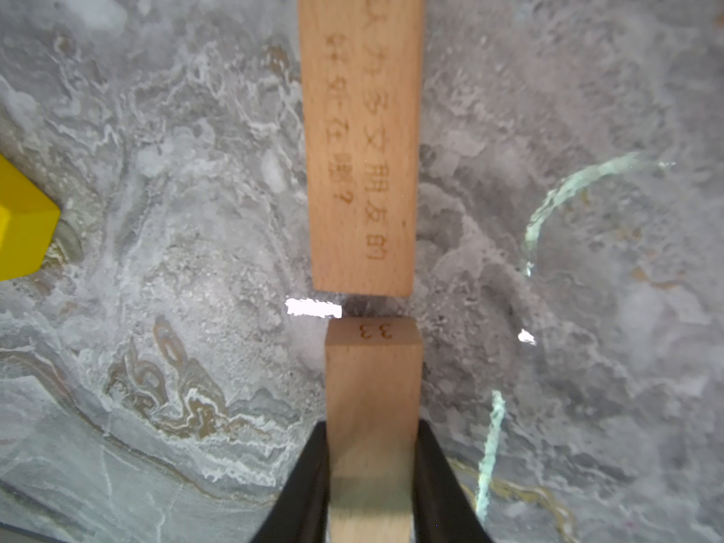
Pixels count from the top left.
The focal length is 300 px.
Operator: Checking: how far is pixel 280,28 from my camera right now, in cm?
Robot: Close to 7.4 cm.
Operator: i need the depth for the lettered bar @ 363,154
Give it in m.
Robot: 0.064 m or so.
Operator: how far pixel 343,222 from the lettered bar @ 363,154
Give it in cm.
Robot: Around 1.4 cm.
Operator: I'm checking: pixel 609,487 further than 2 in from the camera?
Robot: Yes
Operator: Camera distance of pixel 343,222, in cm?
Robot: 6.9 cm or so.
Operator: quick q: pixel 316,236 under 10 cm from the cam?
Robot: Yes
